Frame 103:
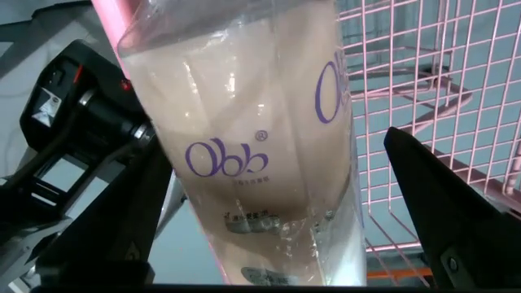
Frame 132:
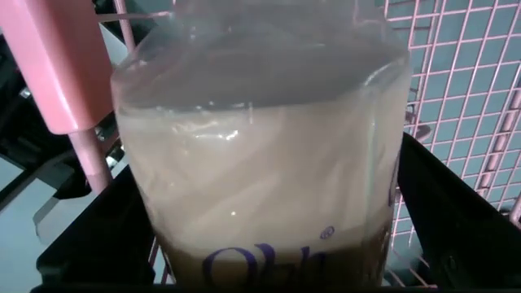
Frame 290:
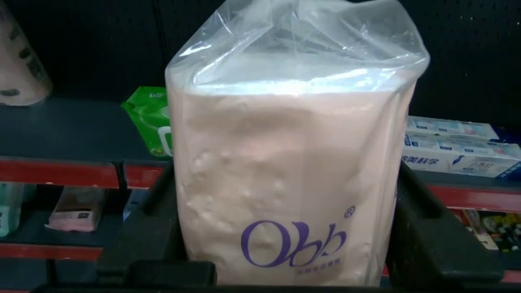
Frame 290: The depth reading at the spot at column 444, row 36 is 55 centimetres.
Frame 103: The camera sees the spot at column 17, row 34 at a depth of 53 centimetres.
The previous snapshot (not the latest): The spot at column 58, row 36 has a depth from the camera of 7 centimetres.
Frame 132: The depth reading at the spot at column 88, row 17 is 8 centimetres.
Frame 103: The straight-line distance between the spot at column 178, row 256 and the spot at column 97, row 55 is 77 centimetres.
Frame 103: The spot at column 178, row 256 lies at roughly 101 centimetres from the camera.
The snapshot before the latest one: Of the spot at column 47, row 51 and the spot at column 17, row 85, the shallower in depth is the spot at column 47, row 51.
